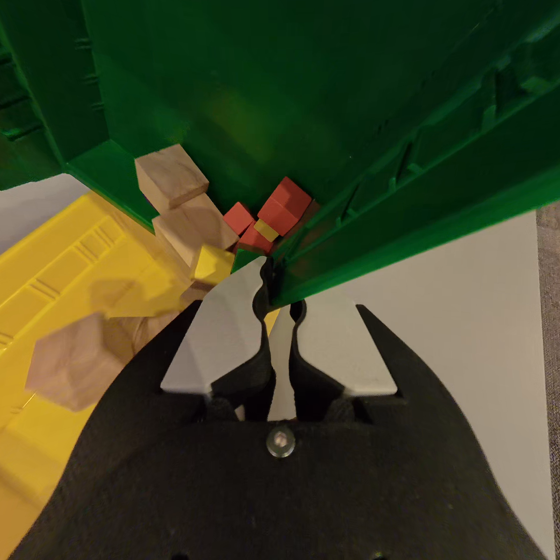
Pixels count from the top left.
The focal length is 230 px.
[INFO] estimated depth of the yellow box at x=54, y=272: 21.4 centimeters
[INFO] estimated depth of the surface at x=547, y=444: 18.3 centimeters
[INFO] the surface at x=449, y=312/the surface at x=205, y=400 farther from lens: The surface at x=449, y=312
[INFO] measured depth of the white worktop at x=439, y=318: 24.7 centimeters
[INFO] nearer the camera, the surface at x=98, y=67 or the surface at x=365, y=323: The surface at x=365, y=323
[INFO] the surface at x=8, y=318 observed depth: 18.9 centimeters
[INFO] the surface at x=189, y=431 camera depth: 5.1 centimeters
